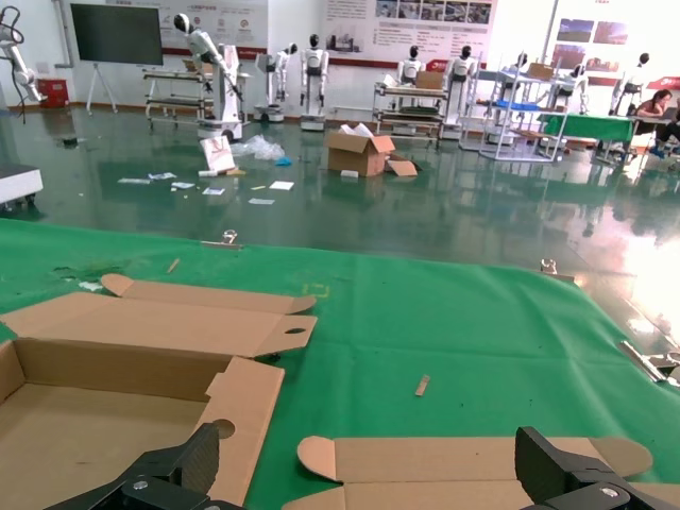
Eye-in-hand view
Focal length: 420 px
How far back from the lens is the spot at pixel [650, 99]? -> About 4.69 m.
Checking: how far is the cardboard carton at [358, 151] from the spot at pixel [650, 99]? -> About 3.53 m.
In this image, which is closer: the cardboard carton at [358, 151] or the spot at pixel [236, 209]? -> The spot at pixel [236, 209].
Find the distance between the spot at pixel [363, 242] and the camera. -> About 2.75 m.
